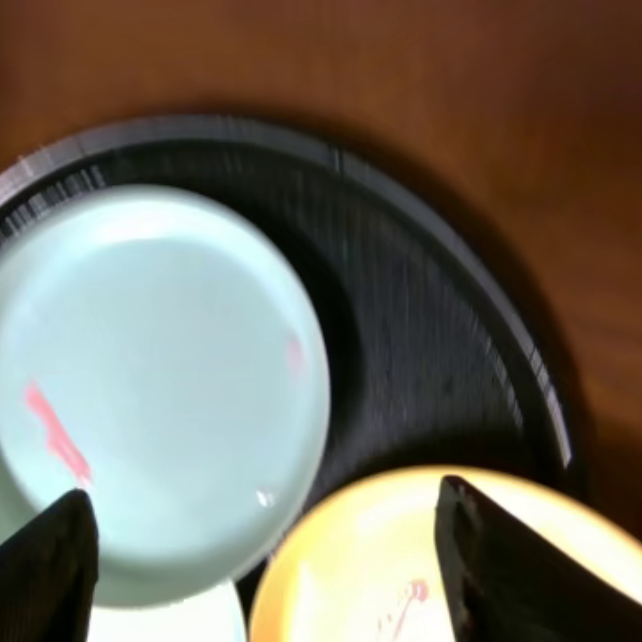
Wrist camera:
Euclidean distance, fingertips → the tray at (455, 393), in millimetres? Approximately 184 millimetres
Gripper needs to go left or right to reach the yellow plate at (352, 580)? Right
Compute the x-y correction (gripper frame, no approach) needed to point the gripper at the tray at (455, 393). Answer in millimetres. 90 millimetres to the right, 64 millimetres down
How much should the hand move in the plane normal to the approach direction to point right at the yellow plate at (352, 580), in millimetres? 45 millimetres to the right, 142 millimetres down
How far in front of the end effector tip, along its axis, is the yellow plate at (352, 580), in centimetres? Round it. Approximately 11 centimetres
